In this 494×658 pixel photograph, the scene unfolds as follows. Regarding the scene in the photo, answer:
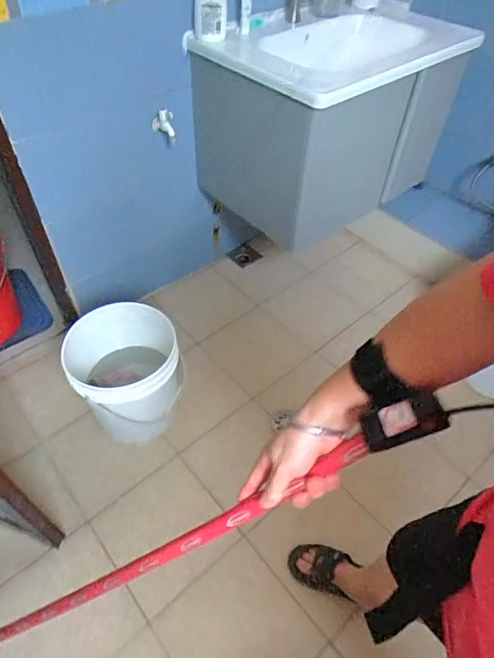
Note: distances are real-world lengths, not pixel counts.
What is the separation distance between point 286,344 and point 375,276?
60.2cm

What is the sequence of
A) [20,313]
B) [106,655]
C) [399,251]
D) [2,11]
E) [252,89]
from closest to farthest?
[2,11], [106,655], [252,89], [20,313], [399,251]

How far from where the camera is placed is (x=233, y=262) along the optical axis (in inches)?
78.23

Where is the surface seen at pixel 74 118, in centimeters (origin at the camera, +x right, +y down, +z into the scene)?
(-55.8, -68.2, 141.2)

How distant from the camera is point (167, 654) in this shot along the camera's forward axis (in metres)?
1.049

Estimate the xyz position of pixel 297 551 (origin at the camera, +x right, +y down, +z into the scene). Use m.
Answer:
(0.128, 0.565, 1.170)

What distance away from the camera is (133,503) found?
3.944 ft

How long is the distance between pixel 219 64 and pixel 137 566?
117.5 cm

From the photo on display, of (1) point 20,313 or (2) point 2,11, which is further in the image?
(1) point 20,313

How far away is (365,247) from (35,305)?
4.392 feet

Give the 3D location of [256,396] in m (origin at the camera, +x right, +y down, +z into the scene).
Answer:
(0.031, 0.228, 1.530)

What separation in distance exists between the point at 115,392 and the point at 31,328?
2.090 feet

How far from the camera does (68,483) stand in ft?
4.218

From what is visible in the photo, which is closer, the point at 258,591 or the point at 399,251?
the point at 258,591

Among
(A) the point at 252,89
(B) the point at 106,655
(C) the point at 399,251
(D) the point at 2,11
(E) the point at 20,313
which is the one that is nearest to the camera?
(D) the point at 2,11

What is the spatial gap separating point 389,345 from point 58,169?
1631mm

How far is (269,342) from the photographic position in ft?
5.394

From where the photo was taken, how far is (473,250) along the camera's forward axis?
74.81 inches

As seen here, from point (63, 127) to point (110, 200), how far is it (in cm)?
39.8

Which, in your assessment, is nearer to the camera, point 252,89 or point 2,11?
point 2,11

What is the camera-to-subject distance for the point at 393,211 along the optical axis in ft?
6.143

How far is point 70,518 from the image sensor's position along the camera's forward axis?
1231 mm

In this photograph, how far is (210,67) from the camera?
1.218 m
